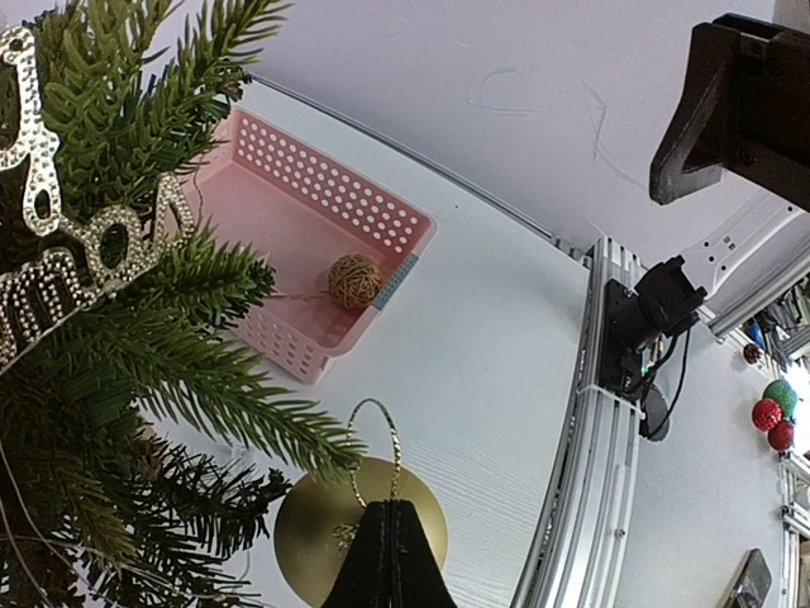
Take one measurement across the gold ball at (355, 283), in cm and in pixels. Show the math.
Real span ≈ 5.3 cm
Edge pixels: (355, 255), (355, 308)
Apparent span = 308 - 255 = 53 px
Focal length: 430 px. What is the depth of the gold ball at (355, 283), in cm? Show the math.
Depth = focal length * real span / apparent span = 430 * 5.3 / 53 = 43.0 cm
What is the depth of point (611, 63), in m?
0.47
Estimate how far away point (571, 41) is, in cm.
47.4
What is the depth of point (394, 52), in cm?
58.3
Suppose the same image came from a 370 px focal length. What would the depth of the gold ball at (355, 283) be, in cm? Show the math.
Depth = focal length * real span / apparent span = 370 * 5.3 / 53 = 37.0 cm
